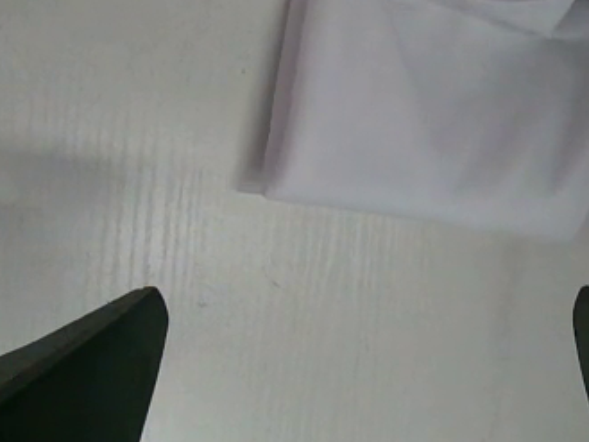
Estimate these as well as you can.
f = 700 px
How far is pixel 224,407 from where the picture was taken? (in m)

0.264

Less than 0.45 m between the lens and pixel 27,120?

yes

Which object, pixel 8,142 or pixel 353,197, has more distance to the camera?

pixel 353,197

